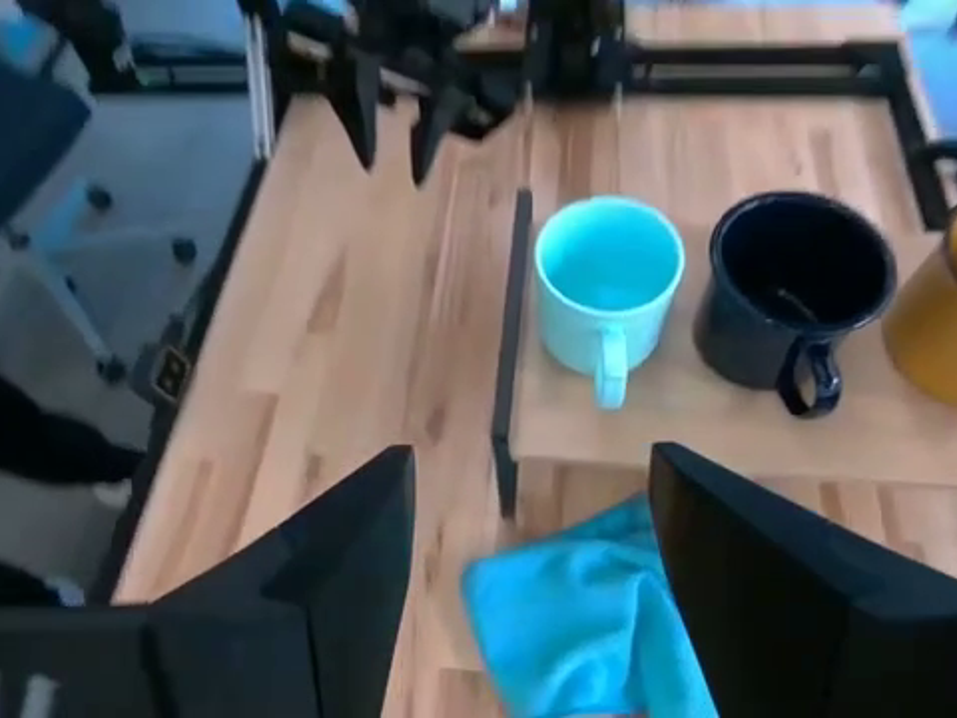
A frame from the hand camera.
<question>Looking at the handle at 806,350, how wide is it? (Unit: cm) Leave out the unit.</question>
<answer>3.7</answer>
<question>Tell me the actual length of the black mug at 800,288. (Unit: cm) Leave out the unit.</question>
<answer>12.3</answer>
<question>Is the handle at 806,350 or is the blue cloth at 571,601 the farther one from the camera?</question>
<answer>blue cloth</answer>
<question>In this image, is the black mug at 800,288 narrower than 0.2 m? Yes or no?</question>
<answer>yes</answer>
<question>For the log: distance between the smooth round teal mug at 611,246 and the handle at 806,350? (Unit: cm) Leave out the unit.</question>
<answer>13.2</answer>
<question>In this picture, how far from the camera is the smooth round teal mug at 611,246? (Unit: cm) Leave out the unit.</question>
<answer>42.0</answer>
